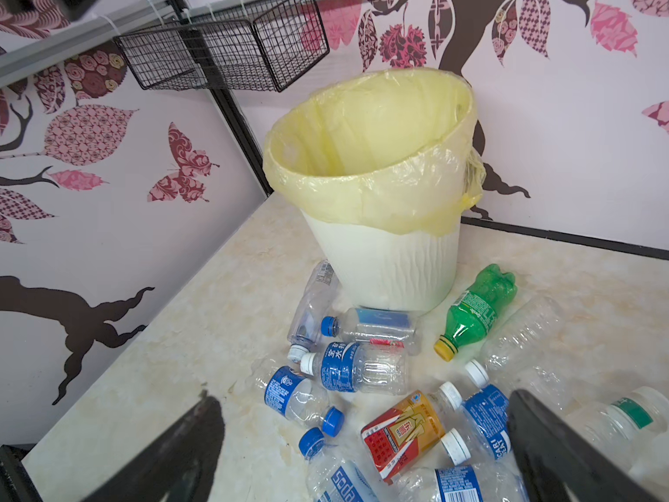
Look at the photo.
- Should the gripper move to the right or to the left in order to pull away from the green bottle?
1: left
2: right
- 1
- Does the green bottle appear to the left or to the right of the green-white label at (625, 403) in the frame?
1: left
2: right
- 1
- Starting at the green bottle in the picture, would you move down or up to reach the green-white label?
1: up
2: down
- 2
